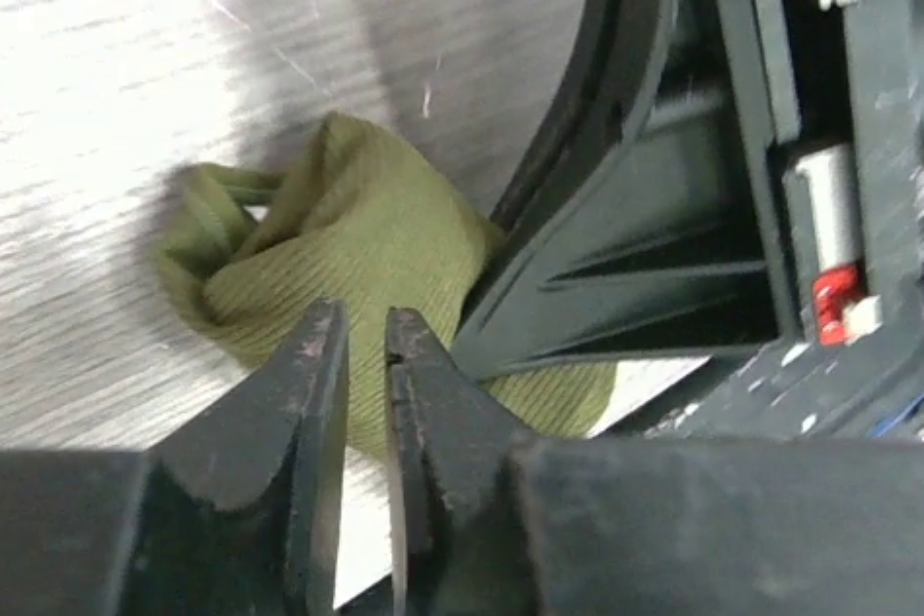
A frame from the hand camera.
Compared with the fingertips, the ribbed green fabric at (373, 238) sits off to the side by 0.2 cm right.
Looking down the gripper's axis, the fingertips are behind the ribbed green fabric at (373, 238) by 2.7 cm.
